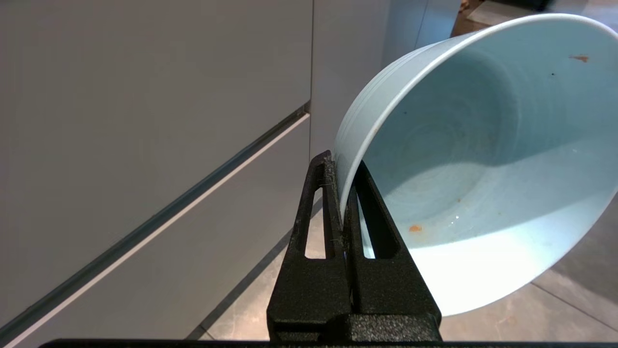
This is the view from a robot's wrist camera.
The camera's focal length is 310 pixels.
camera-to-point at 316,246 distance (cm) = 82.5
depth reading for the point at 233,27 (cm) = 34.8
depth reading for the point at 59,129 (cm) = 25.5
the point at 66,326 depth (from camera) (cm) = 34.9
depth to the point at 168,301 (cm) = 49.0
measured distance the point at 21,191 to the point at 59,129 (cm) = 6.0
